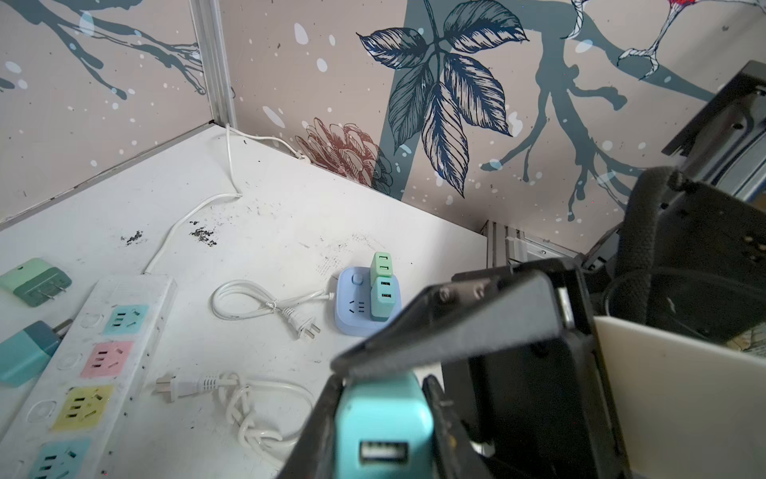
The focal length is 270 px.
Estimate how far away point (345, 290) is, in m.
0.404
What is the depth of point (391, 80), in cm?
52.2
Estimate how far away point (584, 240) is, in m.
0.611
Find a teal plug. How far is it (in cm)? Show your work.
Location: (384, 420)
Edges: (335, 425), (433, 425)
Span in the image = 433 − 335 = 98 px
Actual span ≈ 2.5 cm
Distance = focal length × actual span ÷ span in the image = 270 × 2.5 ÷ 98 = 6.9 cm
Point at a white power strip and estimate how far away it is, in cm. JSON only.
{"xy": [62, 436], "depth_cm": 23.7}
